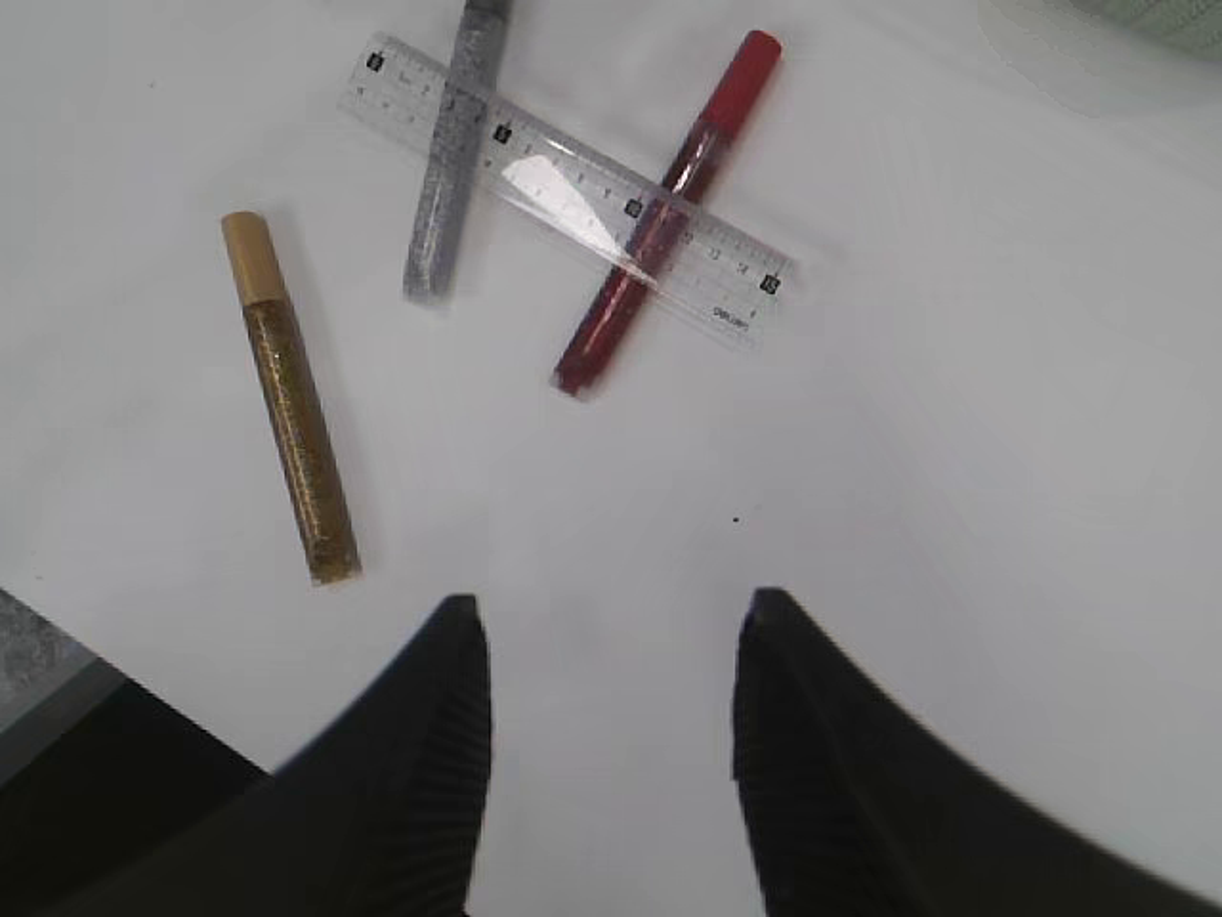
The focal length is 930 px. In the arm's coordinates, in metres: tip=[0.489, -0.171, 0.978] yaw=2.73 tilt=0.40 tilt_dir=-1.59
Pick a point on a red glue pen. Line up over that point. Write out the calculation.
Red glue pen: at (617, 304)
Going straight down, the gripper lands at: (688, 467)
Error right in the picture ≈ -0.022 m
Error up in the picture ≈ 0.054 m
Picture right, in the arm's axes = (cos(yaw), sin(yaw)) = (cos(2.73), sin(2.73)) = (-0.916, 0.400)
Picture up, in the arm's axes = (-sin(yaw), cos(yaw)) = (-0.400, -0.916)
Move = error right × picture right + error up × picture up = -0.022 × (-0.916, 0.400) + 0.054 × (-0.400, -0.916) = (-0.001, -0.058) m
Target = tip + move = (0.489, -0.171) + (-0.001, -0.058) = (0.488, -0.229) m
Length of the move = √((-0.001)² + (-0.058)²) = 0.058 m
Already lined up (within 0.02 m)? 0.058 ≥ 0.02, so no
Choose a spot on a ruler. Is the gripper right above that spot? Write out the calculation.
Ruler: at (722, 277)
Going straight down, the gripper lands at: (688, 467)
Error right in the picture ≈ 0.012 m
Error up in the picture ≈ 0.061 m
Picture right, in the arm's axes = (cos(yaw), sin(yaw)) = (cos(2.73), sin(2.73)) = (-0.916, 0.400)
Picture up, in the arm's axes = (-sin(yaw), cos(yaw)) = (-0.400, -0.916)
Move = error right × picture right + error up × picture up = 0.012 × (-0.916, 0.400) + 0.061 × (-0.400, -0.916) = (-0.035, -0.051) m
Target = tip + move = (0.489, -0.171) + (-0.035, -0.051) = (0.454, -0.222) m
Length of the move = √((-0.035)² + (-0.051)²) = 0.062 m
Lined up (within 0.02 m)? 0.062 ≥ 0.02, so no
